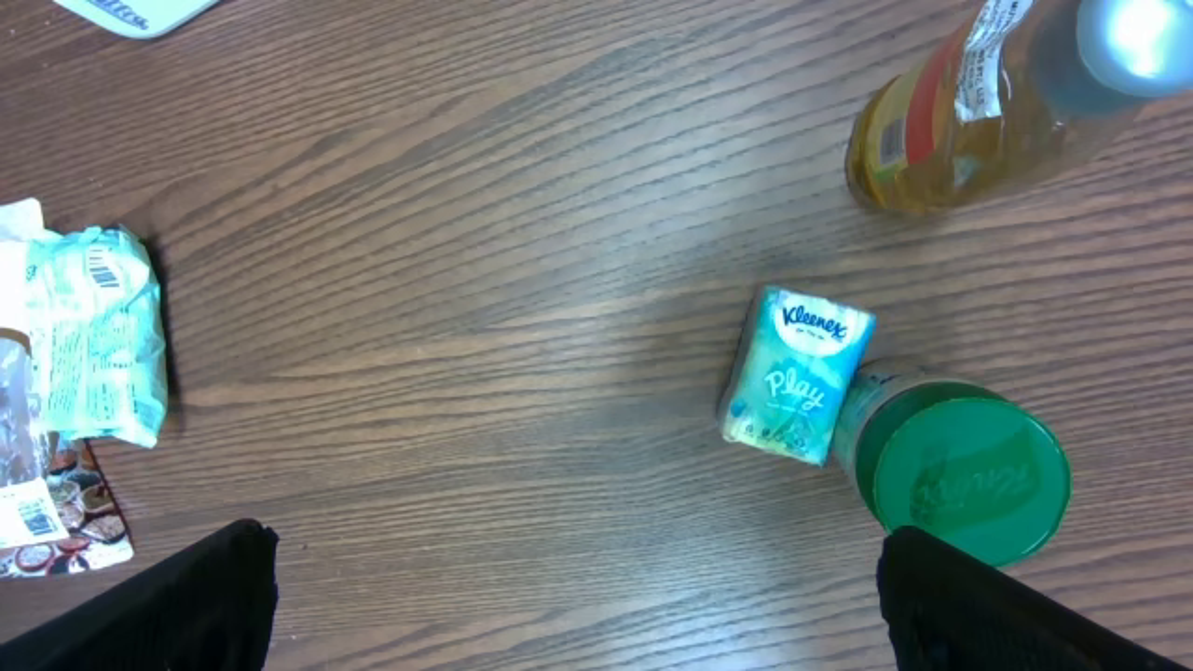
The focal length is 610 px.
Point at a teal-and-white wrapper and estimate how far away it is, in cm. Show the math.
Position in the image: (806, 336)
Edges: (770, 452), (818, 299)
Apparent size = √((818 - 770)² + (452 - 299)²) = 160 px
Real size ≈ 7.3 cm
Distance from the camera = focal length × real size / apparent size = 610 × 7.3 / 160 = 27.8 cm
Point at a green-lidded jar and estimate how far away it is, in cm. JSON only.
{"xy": [955, 463], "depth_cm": 21.4}
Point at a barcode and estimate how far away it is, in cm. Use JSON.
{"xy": [891, 150], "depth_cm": 22.6}
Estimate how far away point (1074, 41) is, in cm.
13.1
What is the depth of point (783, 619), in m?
0.314
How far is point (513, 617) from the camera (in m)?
0.341
